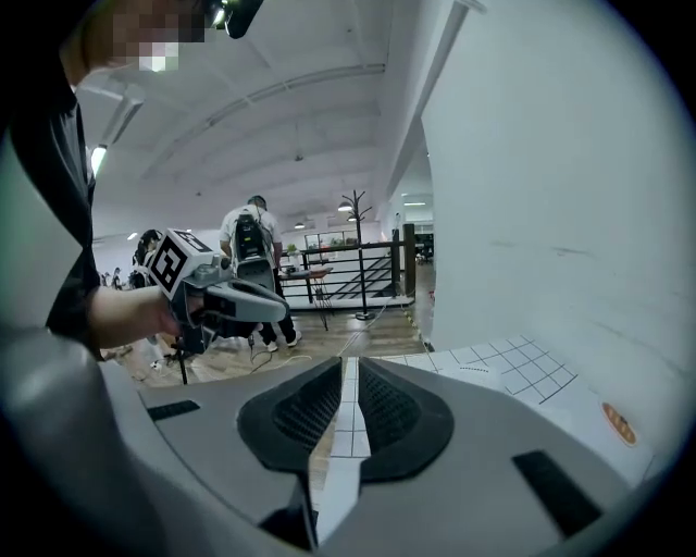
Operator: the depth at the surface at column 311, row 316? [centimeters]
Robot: 249.8 cm.
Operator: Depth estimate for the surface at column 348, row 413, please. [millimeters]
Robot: 275 mm.
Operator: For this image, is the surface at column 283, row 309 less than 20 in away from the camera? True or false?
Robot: True.
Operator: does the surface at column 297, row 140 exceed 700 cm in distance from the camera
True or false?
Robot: False.
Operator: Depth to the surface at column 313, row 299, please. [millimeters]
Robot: 2750 mm.
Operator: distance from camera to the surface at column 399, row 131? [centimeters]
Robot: 151.5 cm.
